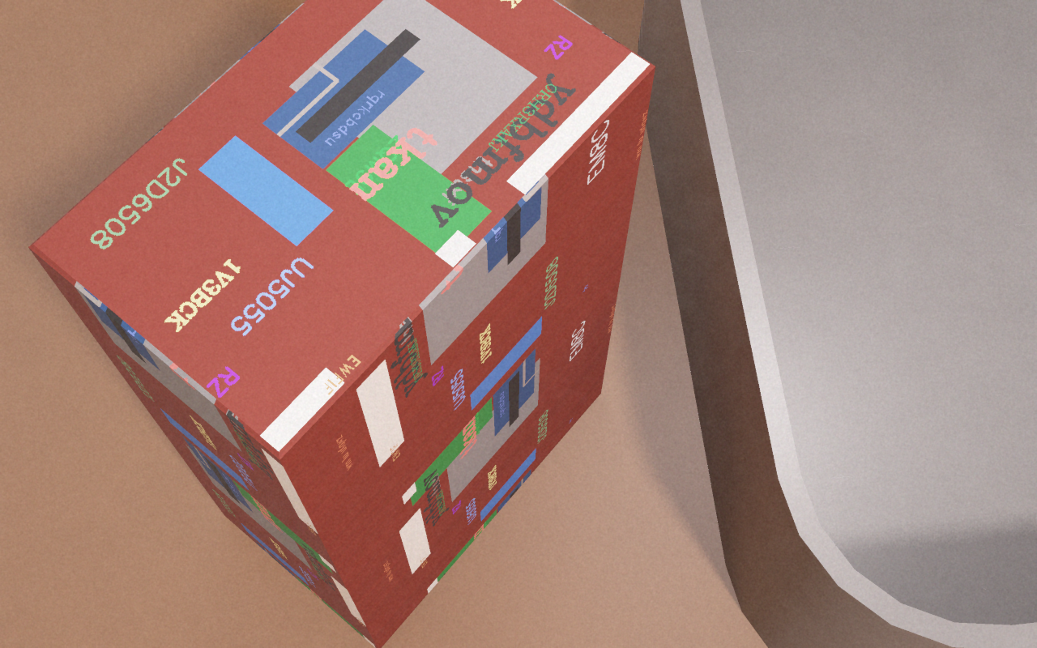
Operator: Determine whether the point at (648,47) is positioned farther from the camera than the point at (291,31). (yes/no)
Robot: yes
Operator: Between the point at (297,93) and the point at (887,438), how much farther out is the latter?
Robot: Just about 141 mm.
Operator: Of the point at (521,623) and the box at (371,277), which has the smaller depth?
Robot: It's the box at (371,277).
